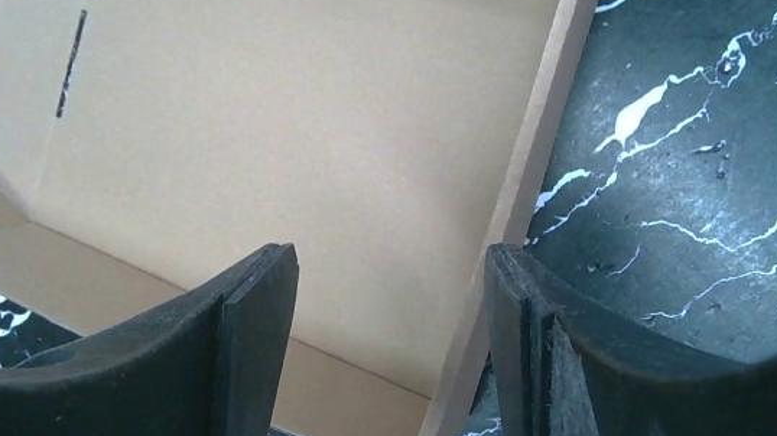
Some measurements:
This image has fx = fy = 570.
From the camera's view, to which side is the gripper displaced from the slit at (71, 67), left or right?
right

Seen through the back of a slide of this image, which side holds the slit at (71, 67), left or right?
right

